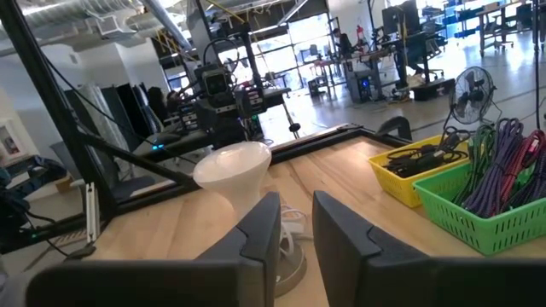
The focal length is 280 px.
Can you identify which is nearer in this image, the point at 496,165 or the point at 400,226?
the point at 496,165

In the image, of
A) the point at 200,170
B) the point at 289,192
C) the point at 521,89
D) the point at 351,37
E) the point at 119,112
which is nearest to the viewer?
the point at 200,170

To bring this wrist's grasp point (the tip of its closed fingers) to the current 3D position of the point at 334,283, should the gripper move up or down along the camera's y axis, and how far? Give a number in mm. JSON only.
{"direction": "down", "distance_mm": 20}

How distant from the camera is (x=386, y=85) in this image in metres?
4.846

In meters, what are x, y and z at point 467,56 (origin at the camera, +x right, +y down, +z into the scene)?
(3.298, -1.646, 4.579)

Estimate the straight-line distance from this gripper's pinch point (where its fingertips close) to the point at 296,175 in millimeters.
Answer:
551

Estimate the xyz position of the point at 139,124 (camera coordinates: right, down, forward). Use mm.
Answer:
(-2641, -625, 5553)

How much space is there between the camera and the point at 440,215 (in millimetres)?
344

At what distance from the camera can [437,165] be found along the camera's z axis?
16.71 inches

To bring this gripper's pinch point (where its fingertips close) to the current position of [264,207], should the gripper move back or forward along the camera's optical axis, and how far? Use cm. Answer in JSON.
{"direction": "back", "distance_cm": 2.1}

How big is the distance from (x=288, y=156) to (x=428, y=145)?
38.1cm

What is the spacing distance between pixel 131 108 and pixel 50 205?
2.212 m

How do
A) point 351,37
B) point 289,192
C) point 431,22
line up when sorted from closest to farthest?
point 289,192 < point 431,22 < point 351,37

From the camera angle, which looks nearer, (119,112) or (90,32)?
(90,32)

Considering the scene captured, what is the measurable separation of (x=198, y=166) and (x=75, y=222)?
2.041 ft

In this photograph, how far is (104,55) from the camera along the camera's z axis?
493.2 cm

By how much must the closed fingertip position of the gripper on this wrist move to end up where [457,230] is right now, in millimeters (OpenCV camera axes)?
(210, 71, 215)

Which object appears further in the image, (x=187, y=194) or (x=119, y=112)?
(x=119, y=112)

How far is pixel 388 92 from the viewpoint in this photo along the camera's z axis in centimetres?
485.9

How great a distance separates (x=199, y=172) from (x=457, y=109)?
123.59 inches

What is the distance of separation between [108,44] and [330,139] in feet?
18.006

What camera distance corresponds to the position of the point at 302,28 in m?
4.701

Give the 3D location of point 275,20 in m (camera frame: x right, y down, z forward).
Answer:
(0.074, -2.243, 4.607)

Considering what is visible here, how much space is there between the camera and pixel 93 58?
490.4 cm

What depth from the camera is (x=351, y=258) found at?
0.071 metres

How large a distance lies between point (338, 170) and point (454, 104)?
107.61 inches

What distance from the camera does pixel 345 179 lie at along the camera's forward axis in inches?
22.34
